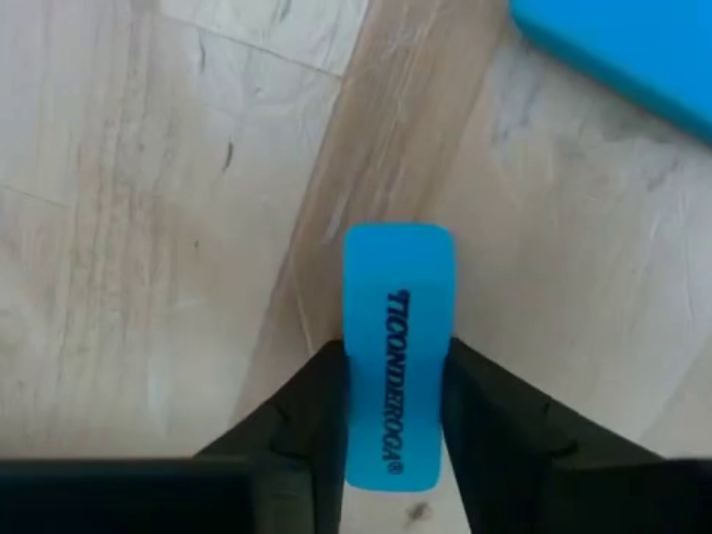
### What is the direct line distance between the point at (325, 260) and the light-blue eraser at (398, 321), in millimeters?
~19 mm

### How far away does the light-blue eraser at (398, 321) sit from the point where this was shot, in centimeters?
~9.0 cm

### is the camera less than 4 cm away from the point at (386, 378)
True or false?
false

